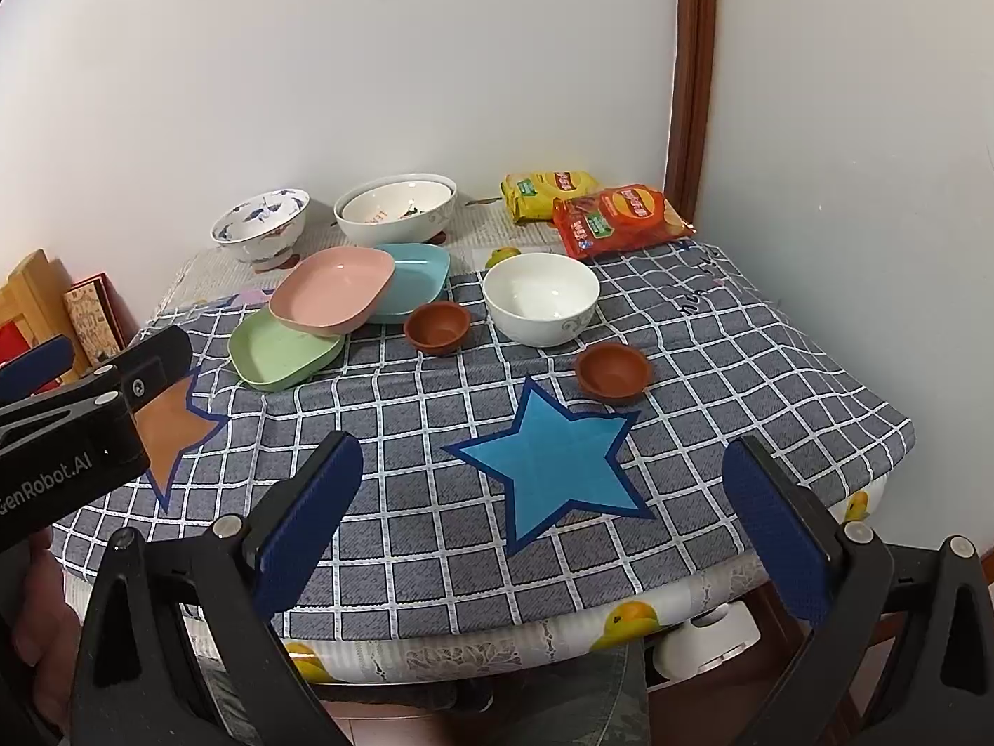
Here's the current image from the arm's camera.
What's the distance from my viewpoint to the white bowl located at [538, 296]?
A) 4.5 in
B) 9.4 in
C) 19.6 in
C
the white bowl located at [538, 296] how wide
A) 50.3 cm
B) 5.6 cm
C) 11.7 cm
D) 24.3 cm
C
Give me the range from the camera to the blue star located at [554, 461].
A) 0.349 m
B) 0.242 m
A
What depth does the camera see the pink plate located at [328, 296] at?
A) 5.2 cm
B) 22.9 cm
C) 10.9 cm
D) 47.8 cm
D
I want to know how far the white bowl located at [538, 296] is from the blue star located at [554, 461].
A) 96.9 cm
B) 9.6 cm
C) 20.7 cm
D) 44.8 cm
C
